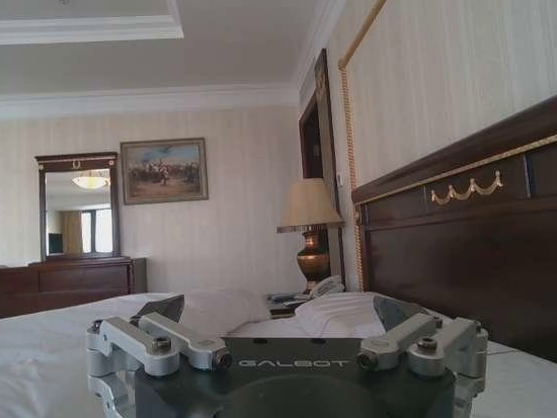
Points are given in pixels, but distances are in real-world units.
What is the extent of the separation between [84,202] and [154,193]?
618 mm

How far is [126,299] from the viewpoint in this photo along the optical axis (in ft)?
3.563

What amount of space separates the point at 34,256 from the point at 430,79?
3.466 m

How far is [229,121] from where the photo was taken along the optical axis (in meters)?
3.709

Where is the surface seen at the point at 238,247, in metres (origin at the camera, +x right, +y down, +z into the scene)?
(-0.364, 0.352, 3.611)

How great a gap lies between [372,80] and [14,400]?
1774mm

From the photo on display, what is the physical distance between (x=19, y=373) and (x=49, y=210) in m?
3.178

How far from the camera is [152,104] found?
11.947 feet

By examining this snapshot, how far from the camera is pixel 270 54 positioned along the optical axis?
3195mm

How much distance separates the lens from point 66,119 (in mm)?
3541

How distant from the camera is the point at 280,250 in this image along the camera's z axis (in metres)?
3.648

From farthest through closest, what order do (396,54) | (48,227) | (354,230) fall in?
(48,227) > (354,230) > (396,54)

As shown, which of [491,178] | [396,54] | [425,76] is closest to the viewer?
[491,178]

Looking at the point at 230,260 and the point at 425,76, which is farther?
the point at 230,260

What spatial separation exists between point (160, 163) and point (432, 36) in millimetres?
2781

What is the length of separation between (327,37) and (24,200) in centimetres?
290.4

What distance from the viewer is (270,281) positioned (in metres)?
3.611

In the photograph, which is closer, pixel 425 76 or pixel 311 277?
pixel 425 76

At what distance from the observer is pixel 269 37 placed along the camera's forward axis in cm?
294.6

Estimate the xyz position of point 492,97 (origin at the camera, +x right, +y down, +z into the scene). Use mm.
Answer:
(550, -287, 1042)

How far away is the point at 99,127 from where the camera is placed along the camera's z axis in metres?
3.571

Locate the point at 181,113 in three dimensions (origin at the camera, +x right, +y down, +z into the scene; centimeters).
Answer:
(-89.8, -88.5, 366.6)

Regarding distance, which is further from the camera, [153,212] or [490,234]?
[153,212]
